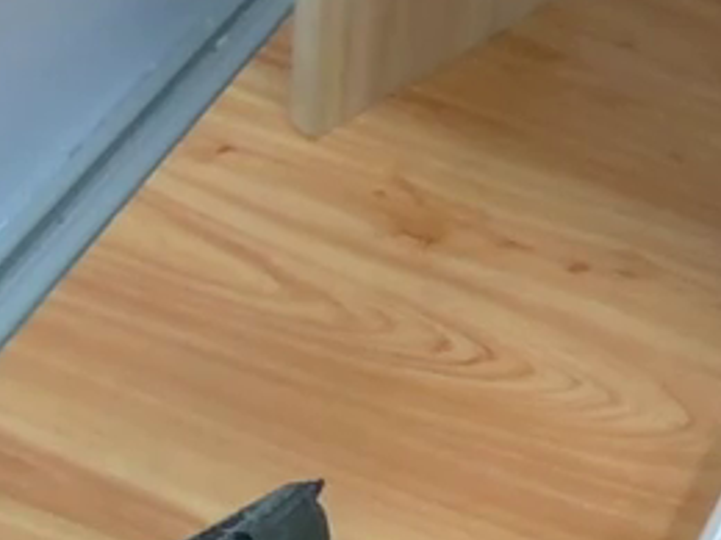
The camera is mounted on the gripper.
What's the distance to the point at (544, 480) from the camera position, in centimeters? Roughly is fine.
approx. 44 cm
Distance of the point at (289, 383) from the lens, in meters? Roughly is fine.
approx. 0.47 m
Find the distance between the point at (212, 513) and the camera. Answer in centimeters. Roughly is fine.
approx. 43 cm
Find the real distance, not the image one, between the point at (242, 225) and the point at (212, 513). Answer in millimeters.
approx. 138 mm
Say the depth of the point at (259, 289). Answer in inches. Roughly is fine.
approx. 20 in
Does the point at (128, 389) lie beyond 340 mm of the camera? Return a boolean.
true
